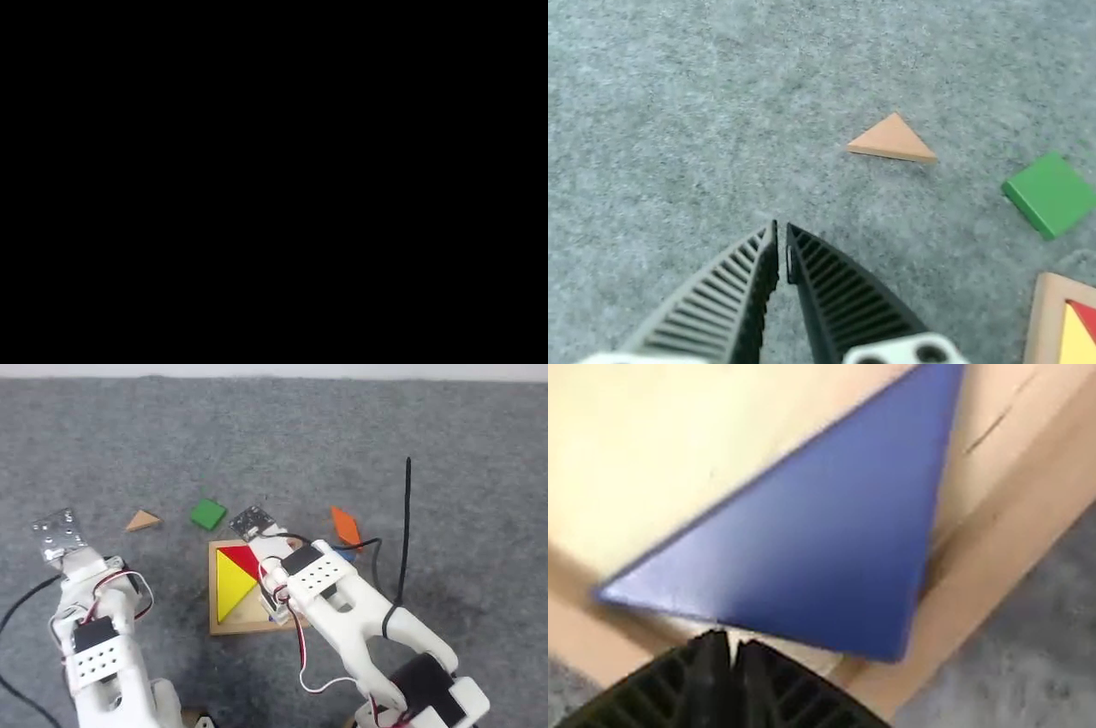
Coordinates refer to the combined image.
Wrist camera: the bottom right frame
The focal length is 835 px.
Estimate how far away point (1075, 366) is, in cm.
12.1
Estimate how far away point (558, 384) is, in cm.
12.1
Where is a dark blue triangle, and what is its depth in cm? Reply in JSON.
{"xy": [826, 516], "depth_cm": 12.1}
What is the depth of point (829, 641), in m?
0.126
